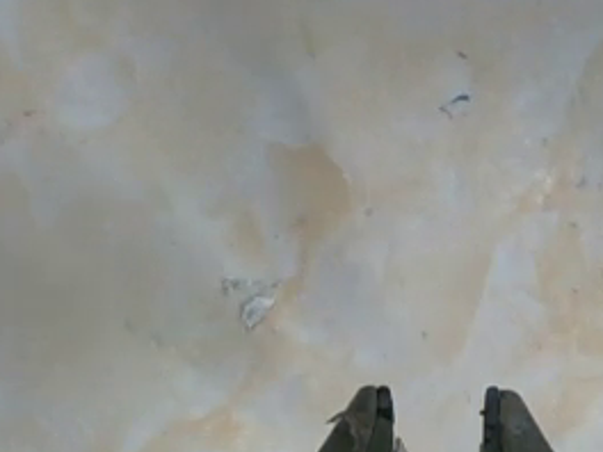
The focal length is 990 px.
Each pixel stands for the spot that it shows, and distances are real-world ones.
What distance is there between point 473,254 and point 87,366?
0.08 m

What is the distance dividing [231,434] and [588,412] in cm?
8.5

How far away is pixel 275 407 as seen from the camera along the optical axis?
0.21 m

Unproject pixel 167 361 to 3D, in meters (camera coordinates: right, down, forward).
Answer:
(-0.025, 0.027, 0.198)

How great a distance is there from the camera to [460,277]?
8.26 inches

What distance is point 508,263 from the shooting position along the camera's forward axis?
0.696ft

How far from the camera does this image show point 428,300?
0.686 ft

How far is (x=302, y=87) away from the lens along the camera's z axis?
0.629 ft

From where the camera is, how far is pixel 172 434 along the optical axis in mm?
202

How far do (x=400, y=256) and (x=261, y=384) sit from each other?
0.04m

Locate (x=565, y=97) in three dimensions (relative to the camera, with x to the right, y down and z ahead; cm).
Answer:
(5.6, -2.7, 20.6)

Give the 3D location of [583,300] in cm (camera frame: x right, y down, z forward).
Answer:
(6.5, 1.7, 21.9)

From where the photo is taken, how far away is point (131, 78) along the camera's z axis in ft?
0.60

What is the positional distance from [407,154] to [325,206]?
2.0 centimetres

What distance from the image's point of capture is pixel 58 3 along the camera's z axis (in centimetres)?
17.8

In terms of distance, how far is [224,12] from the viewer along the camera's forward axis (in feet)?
0.61
